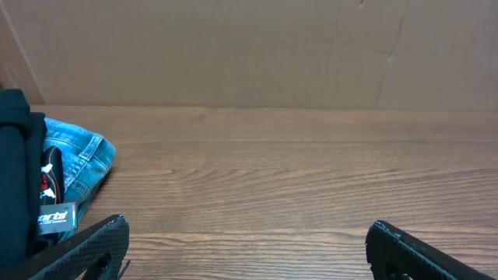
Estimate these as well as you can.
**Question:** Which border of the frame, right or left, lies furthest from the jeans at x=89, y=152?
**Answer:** right

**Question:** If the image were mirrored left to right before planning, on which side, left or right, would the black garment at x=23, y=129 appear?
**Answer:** right

